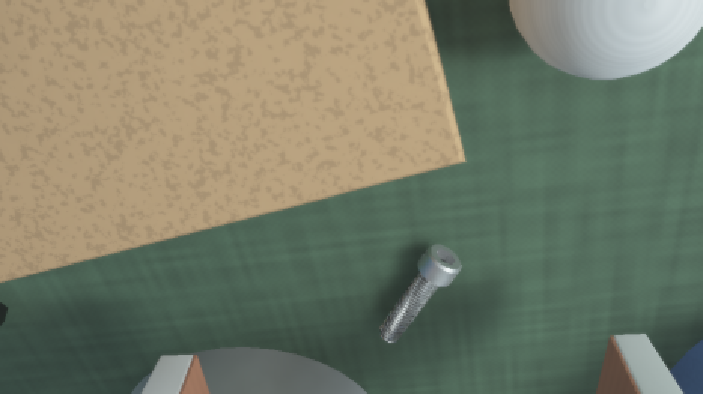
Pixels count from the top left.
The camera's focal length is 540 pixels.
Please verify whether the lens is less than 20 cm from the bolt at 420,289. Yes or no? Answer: yes
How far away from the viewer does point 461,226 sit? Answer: 12.8 cm
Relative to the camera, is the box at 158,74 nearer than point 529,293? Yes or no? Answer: yes
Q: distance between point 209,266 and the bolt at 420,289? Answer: 5.3 cm
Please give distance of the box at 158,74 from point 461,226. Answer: 7.9 cm
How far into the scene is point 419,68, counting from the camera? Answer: 6.9 cm
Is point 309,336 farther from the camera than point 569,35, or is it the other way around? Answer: point 309,336
